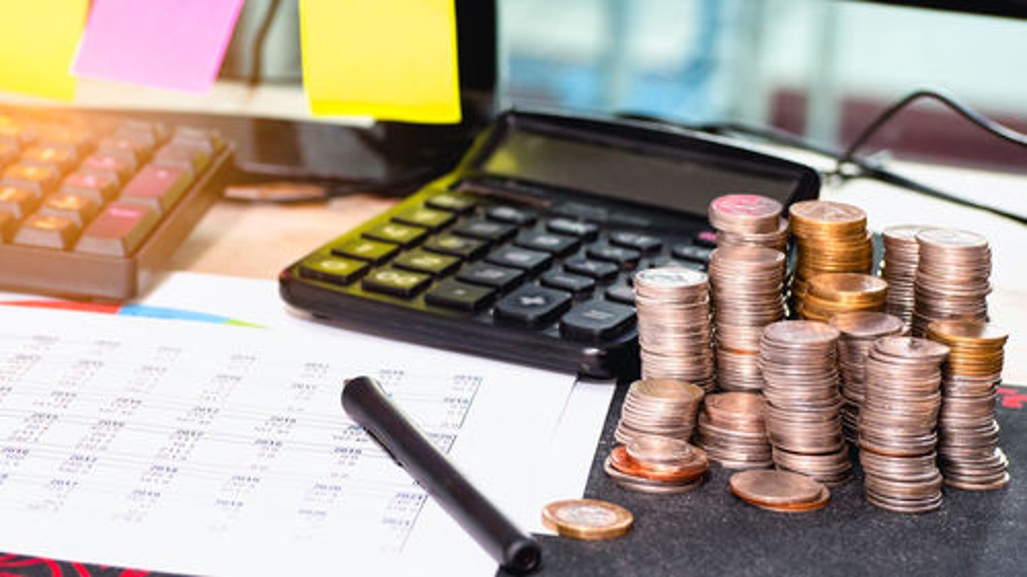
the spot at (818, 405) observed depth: 0.57 meters
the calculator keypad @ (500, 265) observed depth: 0.69 meters
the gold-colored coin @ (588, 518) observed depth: 0.55 meters
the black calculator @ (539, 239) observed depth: 0.71 meters
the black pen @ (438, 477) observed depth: 0.56 meters
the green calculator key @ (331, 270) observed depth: 0.68 meters
